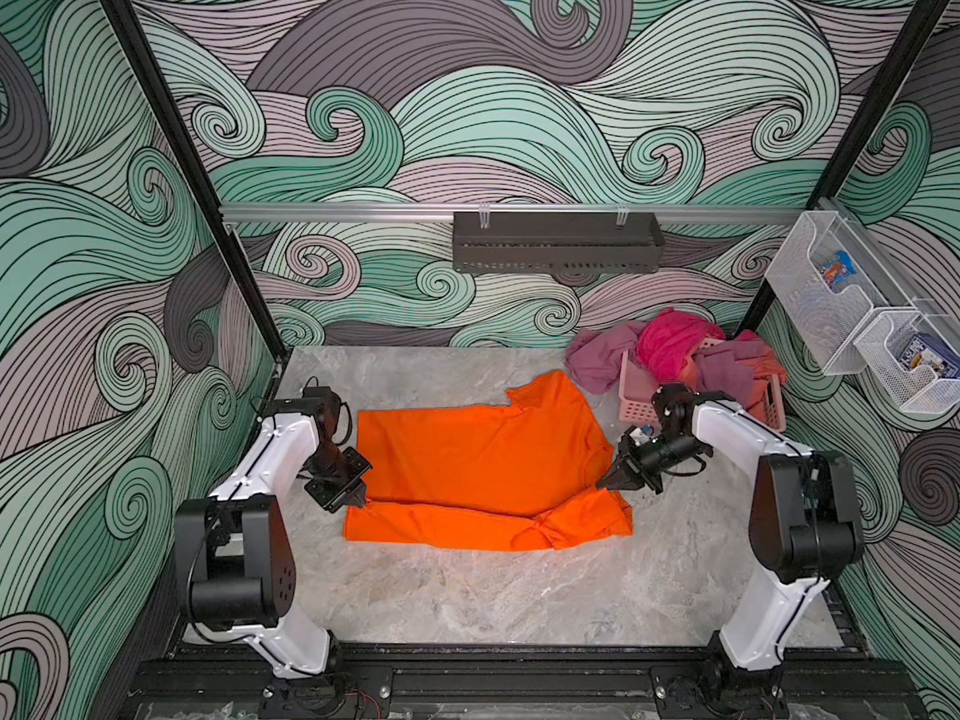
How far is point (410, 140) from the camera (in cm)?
88.3
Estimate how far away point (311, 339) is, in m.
1.253
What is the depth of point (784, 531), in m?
0.503
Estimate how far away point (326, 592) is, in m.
0.854
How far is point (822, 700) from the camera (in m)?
0.745
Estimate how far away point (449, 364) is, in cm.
121.1
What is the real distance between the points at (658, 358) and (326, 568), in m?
0.827
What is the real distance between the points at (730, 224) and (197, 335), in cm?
111.0
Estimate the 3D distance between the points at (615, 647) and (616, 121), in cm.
91.1
